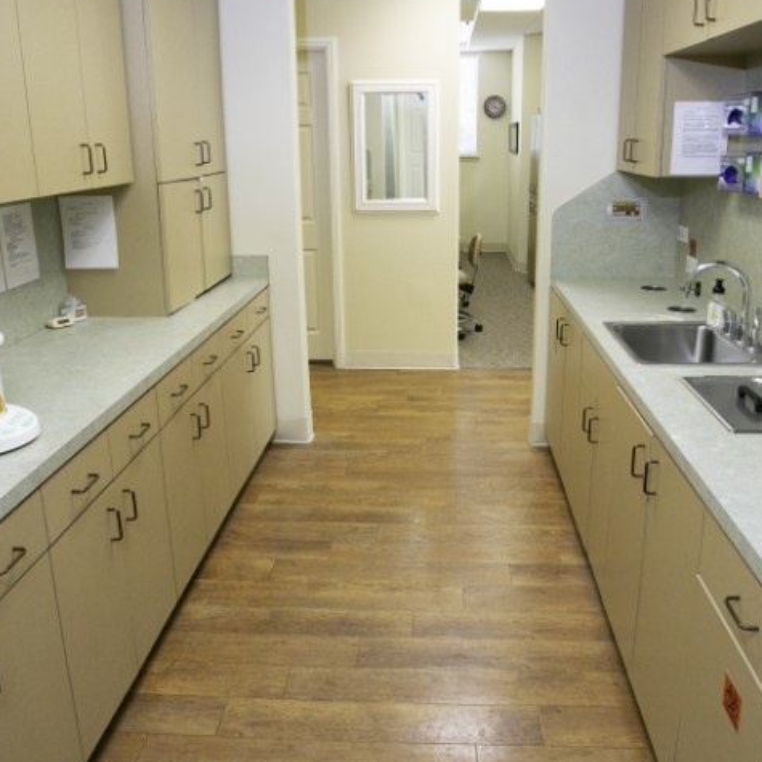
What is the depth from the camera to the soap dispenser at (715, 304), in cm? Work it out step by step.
Edge pixels: (719, 278), (716, 329)
True size across the line of sight ~ 19.4 cm
Size in the image = sqrt((719 - 716)**2 + (329 - 278)**2) = 51 px
Focal length ~ 760 px
Distance from the camera = focal length * true size / size in the image = 760 * 19.4 / 51 = 289.1 cm
